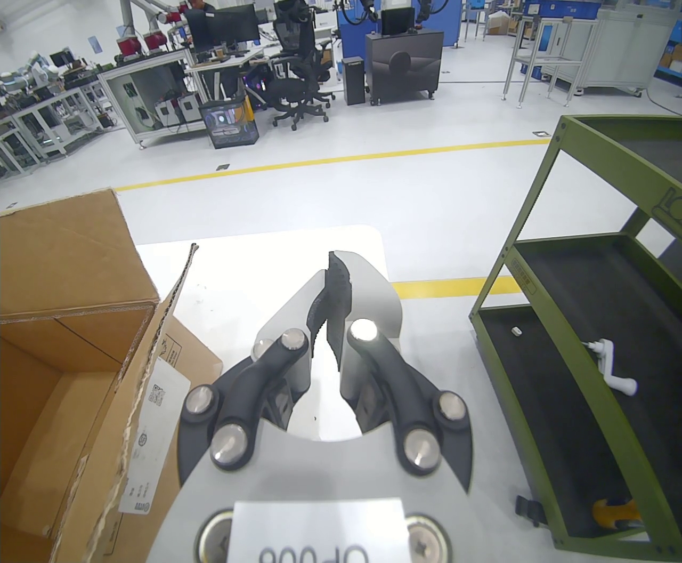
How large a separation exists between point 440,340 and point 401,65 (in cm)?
319.5

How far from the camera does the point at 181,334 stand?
0.30 metres

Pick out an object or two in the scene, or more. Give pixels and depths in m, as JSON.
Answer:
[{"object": "green cart", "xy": [586, 320], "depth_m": 0.543}]

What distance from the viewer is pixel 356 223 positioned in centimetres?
158.8

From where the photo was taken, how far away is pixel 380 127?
8.557 feet

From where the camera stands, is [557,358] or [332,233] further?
[557,358]

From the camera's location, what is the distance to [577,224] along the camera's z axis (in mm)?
1343

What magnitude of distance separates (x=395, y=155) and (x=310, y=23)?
6.023ft

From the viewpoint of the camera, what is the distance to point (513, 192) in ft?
5.28

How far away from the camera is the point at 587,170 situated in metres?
1.70

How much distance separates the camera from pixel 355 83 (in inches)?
121.18

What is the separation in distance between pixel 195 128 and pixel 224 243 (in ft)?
10.59

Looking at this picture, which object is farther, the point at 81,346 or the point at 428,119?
the point at 428,119

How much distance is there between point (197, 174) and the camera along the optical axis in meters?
2.37

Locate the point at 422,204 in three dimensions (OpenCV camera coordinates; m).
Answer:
(0.602, -0.447, 1.633)

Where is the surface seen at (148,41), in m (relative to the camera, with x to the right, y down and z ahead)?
(-2.192, -2.849, 2.877)

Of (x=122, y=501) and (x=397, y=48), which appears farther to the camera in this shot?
(x=397, y=48)

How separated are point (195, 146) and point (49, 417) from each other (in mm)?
3244
